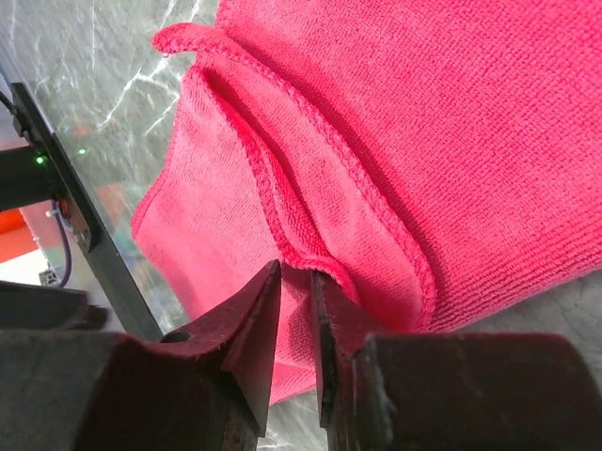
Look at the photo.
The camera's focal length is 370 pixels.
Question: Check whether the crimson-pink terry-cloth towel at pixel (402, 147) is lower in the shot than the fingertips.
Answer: No.

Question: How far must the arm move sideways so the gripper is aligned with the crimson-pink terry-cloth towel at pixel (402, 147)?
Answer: 3.1 cm to the right.

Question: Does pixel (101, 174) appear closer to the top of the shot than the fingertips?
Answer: Yes.

